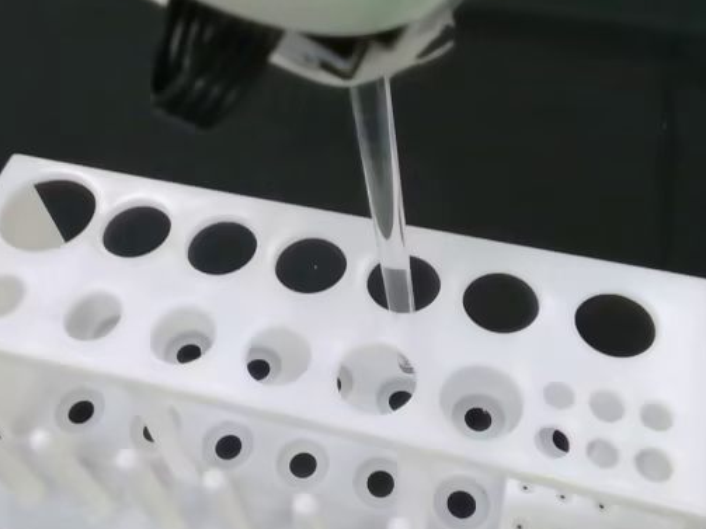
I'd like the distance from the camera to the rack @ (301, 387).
approx. 0.237 meters
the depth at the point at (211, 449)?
approx. 0.320 meters
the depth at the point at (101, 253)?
approx. 0.266 meters
